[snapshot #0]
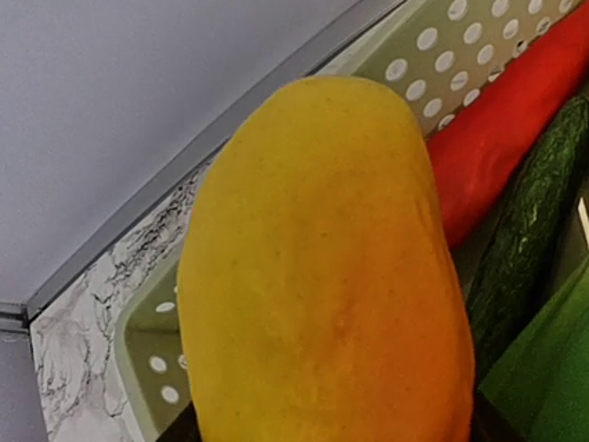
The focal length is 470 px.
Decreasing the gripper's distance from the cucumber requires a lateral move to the right.
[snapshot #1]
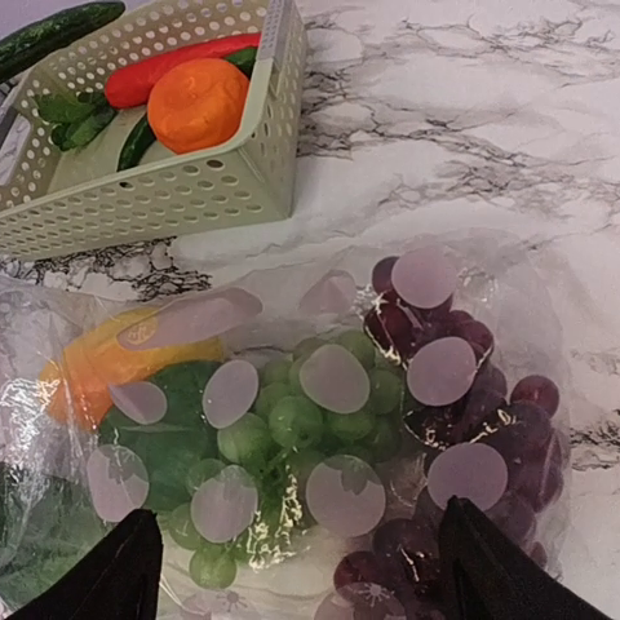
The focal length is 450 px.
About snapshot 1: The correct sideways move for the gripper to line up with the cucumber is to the left.
